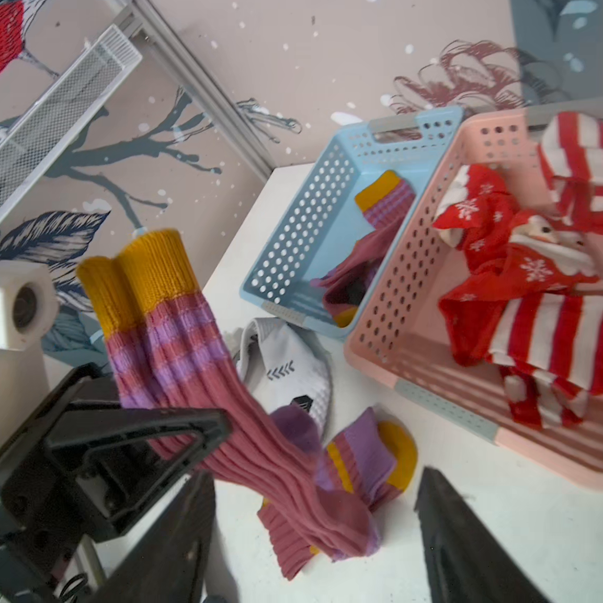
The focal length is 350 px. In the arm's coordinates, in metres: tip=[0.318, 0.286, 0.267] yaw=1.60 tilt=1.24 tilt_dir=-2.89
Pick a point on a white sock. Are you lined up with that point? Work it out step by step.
White sock: at (295, 371)
Where the gripper would land, going straight down: (497, 567)
Offset right in the picture ≈ -0.177 m
Offset up in the picture ≈ 0.190 m
Picture right, in the arm's axes = (cos(yaw), sin(yaw)) = (cos(1.60), sin(1.60)) = (-0.029, 1.000)
Picture up, in the arm's axes = (-sin(yaw), cos(yaw)) = (-1.000, -0.029)
Move = offset right × picture right + offset up × picture up = -0.177 × (-0.029, 1.000) + 0.190 × (-1.000, -0.029) = (-0.185, -0.183) m
New position = tip + move = (0.318, 0.286) + (-0.185, -0.183) = (0.133, 0.103) m
Length of the move = √((-0.185)² + (-0.183)²) = 0.260 m
Lined up (within 0.02 m)? 0.260 ≥ 0.02, so no
